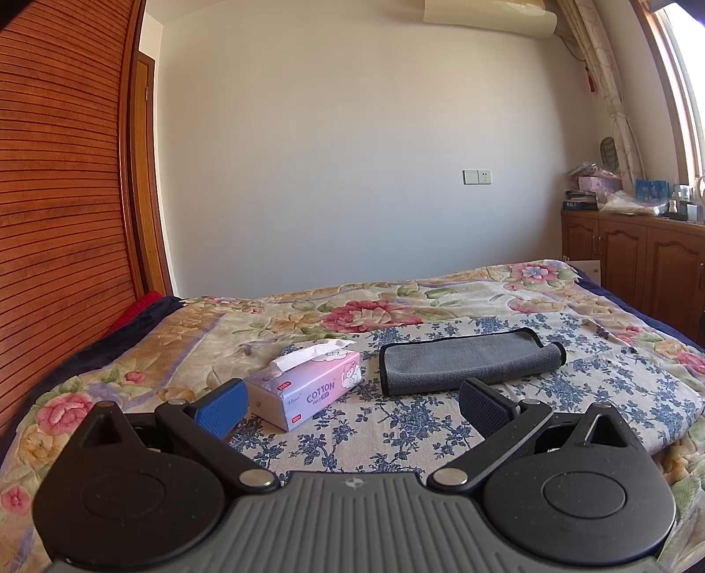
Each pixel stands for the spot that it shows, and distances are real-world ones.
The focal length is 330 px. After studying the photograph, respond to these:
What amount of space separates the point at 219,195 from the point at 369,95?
105.2 centimetres

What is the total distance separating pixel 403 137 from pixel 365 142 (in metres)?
0.222

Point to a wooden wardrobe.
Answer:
(57,198)

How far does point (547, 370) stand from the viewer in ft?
1.434

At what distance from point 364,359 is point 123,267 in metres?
0.786

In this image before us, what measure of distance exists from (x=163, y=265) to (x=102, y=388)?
5.086 feet

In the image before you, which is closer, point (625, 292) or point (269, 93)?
point (625, 292)

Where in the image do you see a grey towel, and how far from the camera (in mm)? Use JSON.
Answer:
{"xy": [466, 359], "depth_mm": 521}

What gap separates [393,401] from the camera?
1.444 feet

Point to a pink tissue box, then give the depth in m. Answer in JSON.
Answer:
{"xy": [308, 387], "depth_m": 0.410}

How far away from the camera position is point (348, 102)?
1608mm

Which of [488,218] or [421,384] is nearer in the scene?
[421,384]

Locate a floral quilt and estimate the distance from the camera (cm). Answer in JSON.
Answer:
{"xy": [352, 308], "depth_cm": 95.9}

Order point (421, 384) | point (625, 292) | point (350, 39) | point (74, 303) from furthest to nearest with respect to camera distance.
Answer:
point (350, 39)
point (625, 292)
point (74, 303)
point (421, 384)

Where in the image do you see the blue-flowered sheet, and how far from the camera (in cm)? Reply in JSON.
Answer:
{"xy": [396, 422], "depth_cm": 39.2}

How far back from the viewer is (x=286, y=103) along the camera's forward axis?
5.273 feet

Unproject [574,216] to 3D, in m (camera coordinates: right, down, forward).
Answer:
(1.304, -0.527, 1.586)

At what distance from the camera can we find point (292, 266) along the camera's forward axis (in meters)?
1.881

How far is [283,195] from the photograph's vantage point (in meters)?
1.765

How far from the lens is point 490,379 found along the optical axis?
443mm

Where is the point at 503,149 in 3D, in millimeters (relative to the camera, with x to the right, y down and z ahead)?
(882, -929, 1654)

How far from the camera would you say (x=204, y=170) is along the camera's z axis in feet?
5.604
